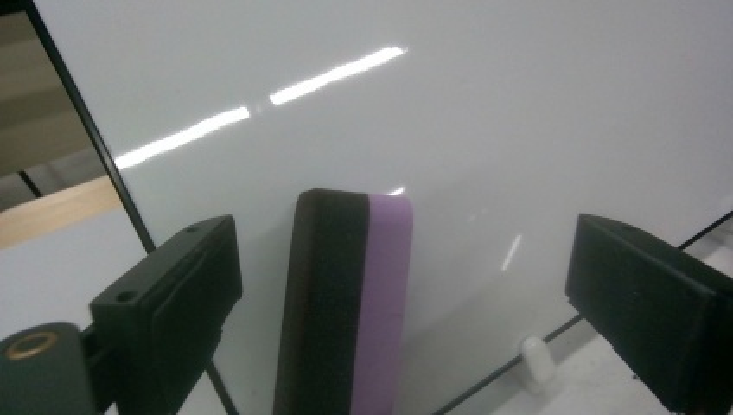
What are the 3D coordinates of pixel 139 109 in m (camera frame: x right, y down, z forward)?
(-0.077, -0.033, 0.126)

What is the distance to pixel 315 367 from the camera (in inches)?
3.71

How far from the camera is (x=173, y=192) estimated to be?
5.08 inches

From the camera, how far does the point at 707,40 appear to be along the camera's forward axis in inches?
8.46

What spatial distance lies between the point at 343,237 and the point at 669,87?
0.216 m

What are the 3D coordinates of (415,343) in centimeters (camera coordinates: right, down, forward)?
(2.0, 5.6, 15.5)

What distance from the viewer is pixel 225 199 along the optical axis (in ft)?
0.440

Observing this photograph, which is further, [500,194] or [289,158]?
[500,194]

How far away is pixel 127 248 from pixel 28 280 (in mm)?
66

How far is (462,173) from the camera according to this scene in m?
0.163

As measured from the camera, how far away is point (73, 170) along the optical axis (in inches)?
68.47

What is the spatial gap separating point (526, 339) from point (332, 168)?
0.117 metres

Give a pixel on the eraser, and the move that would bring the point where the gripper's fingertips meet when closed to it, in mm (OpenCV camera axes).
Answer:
(346,303), offset (-15, 17, -17)

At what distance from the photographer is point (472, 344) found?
0.534 feet

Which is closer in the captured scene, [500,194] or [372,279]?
[372,279]

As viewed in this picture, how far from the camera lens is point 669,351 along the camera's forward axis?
0.222ft

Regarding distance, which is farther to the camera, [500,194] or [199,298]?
[500,194]

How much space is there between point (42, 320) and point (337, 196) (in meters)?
0.259
